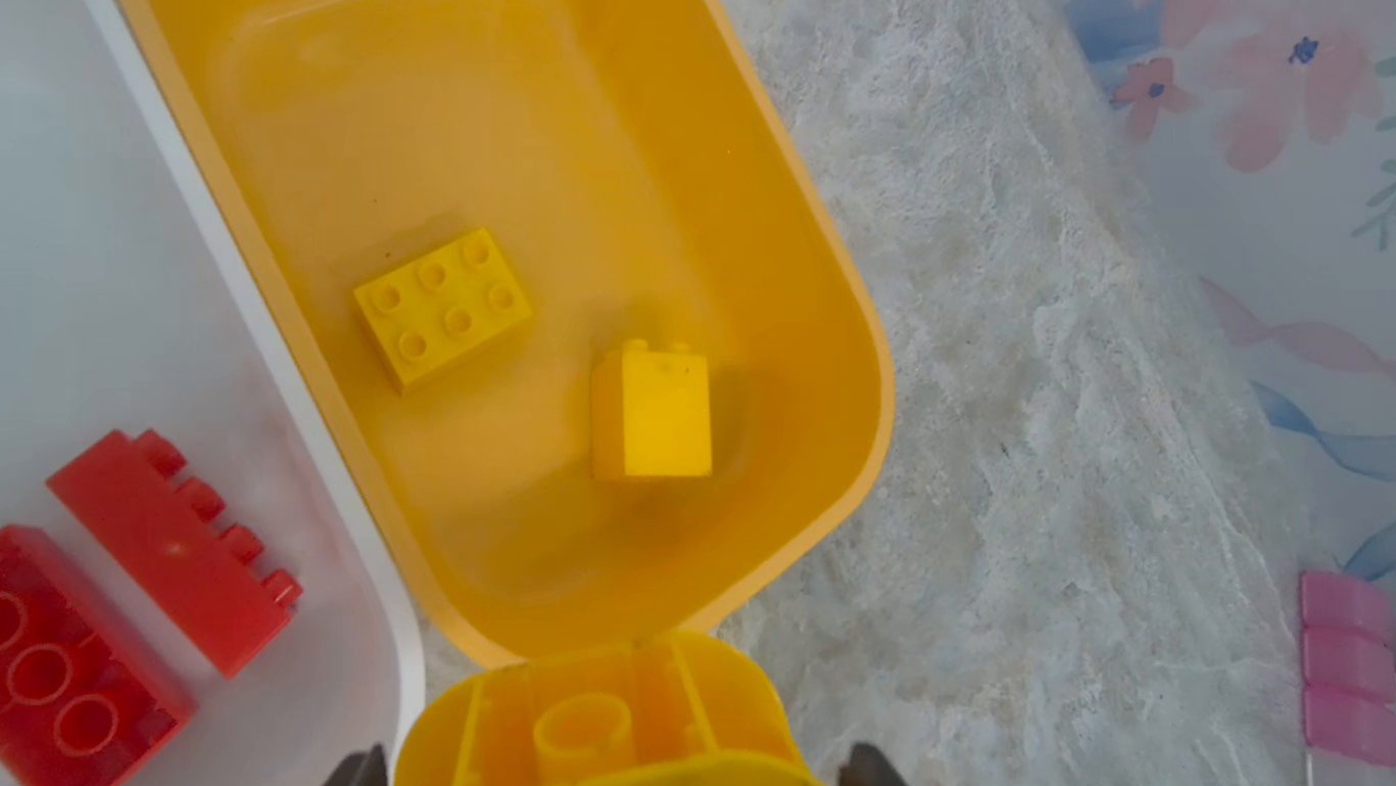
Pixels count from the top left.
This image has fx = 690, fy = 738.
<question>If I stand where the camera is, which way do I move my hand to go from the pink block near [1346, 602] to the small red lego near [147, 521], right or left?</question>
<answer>Left.</answer>
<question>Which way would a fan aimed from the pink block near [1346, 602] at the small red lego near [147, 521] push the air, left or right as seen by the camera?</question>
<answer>Left.</answer>
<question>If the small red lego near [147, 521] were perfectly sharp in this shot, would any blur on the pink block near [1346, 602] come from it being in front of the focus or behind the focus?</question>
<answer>Behind the focus.</answer>
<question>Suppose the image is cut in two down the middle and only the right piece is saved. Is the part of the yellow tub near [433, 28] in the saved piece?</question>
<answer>No.</answer>
